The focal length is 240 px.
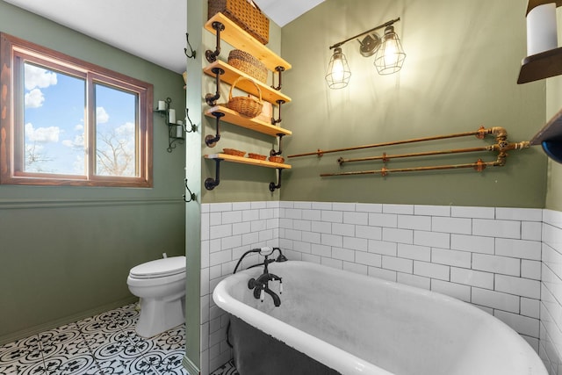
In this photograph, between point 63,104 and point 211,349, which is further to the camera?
point 63,104

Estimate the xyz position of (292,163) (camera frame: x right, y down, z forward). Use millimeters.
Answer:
(105, -210, 2096)

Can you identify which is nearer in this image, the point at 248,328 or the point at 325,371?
the point at 325,371

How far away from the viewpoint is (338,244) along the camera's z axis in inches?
70.2

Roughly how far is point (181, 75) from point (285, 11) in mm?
1524

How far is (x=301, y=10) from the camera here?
1.99m

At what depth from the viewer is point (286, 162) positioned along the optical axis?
83.7 inches

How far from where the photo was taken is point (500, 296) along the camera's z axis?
120cm

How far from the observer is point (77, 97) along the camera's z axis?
7.25ft

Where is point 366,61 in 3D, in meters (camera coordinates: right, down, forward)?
(0.61, -0.90, 1.69)

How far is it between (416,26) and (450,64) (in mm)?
352

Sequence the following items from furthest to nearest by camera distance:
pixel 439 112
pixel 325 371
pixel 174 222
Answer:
pixel 174 222, pixel 439 112, pixel 325 371

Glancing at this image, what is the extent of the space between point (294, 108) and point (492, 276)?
5.70ft

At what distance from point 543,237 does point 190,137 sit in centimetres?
201

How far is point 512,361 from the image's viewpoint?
800 mm

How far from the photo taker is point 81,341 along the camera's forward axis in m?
1.84

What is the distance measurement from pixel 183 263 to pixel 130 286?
1.38ft

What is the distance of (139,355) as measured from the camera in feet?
5.54

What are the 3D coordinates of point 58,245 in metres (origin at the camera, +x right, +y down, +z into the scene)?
(-1.88, 0.49, 2.00)

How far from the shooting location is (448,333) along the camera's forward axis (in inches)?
46.1

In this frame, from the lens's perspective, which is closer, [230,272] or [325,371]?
[325,371]

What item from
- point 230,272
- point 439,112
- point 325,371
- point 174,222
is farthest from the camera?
point 174,222

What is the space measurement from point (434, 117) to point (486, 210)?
594 mm
